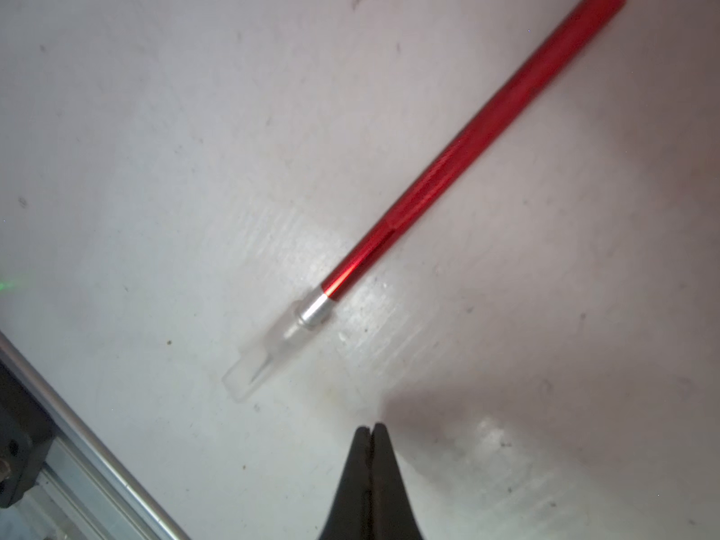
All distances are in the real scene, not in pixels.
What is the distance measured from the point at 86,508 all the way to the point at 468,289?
233 mm

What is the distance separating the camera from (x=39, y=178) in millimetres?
136

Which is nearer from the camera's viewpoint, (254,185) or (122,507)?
(254,185)

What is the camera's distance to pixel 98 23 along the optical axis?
0.365 ft

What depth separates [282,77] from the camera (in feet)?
0.308

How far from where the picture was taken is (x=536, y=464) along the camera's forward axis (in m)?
0.091

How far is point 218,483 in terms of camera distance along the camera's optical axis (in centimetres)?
13.7

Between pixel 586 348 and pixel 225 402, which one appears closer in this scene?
pixel 586 348

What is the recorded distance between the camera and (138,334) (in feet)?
0.442

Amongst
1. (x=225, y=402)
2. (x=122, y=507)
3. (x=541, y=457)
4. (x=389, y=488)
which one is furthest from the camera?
(x=122, y=507)

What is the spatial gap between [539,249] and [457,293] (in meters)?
0.025

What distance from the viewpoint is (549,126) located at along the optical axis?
0.075 m

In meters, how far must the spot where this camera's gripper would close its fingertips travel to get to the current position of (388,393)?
0.014

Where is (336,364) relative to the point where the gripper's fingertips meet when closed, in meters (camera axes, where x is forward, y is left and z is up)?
(0.012, 0.013, 0.020)

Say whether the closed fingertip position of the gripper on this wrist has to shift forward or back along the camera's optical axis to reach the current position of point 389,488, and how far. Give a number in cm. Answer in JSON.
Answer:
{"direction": "back", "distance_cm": 2.7}

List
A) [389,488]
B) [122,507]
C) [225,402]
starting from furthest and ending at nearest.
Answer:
[122,507], [225,402], [389,488]

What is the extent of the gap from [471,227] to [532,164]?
0.021 m

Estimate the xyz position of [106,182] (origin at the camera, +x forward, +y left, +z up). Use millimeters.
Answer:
(124, 100, 32)

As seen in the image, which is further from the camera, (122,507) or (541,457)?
(122,507)

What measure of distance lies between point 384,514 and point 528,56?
103 mm

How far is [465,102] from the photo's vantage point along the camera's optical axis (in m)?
0.079

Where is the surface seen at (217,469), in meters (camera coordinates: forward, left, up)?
(0.135, 0.062, -0.081)

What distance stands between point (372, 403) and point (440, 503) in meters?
0.040

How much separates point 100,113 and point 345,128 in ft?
0.325

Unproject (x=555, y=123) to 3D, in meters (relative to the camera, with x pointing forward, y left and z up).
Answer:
(0.074, -0.050, 0.035)

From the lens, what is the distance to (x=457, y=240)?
86 mm

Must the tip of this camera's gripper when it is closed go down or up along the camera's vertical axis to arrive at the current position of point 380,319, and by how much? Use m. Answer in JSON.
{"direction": "up", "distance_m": 0.035}
